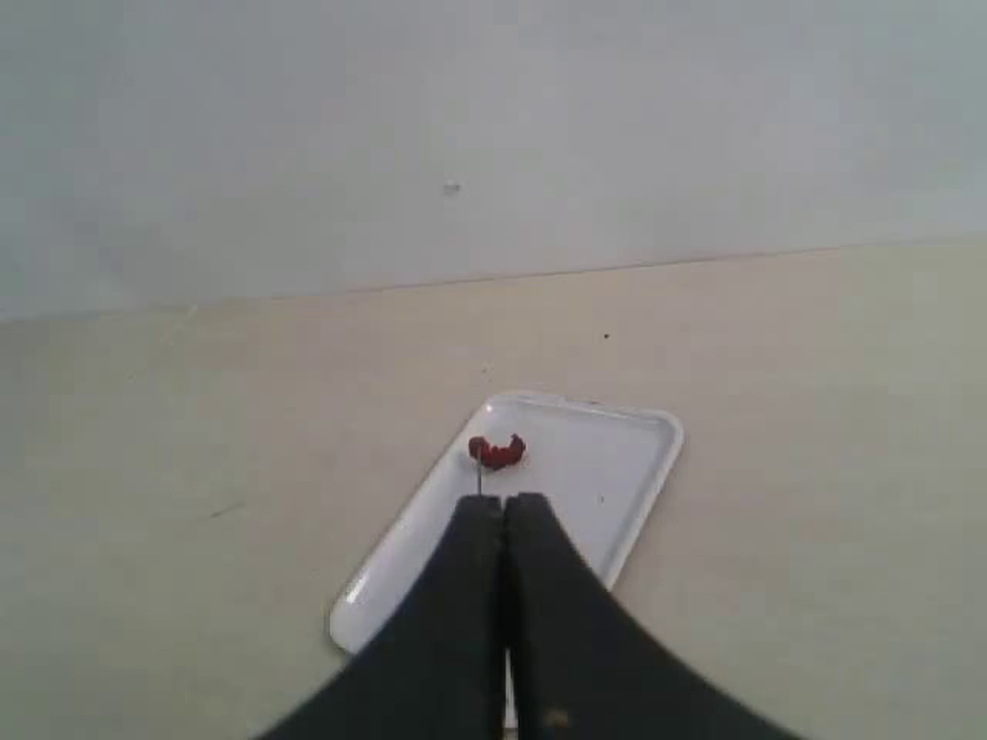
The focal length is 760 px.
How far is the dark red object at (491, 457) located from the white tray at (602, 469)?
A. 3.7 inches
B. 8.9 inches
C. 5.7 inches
A
